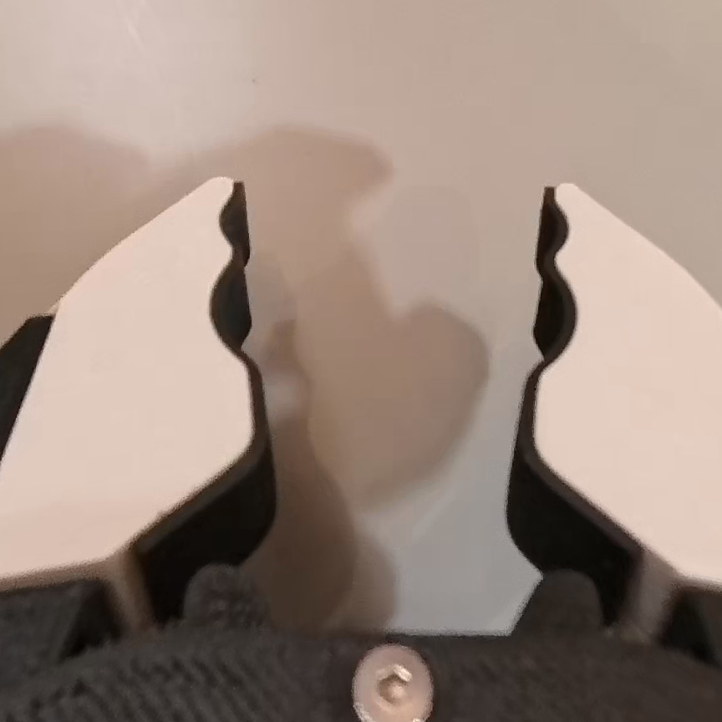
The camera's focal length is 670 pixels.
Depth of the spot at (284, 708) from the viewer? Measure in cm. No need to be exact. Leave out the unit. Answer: 6
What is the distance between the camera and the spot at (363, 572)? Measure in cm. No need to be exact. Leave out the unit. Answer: 16
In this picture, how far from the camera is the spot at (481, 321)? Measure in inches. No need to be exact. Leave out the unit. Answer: 7
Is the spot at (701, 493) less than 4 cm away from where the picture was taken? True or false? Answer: False.
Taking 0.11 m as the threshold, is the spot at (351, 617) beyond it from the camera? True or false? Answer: True.
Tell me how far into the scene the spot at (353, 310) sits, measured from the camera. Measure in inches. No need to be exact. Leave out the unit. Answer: 7
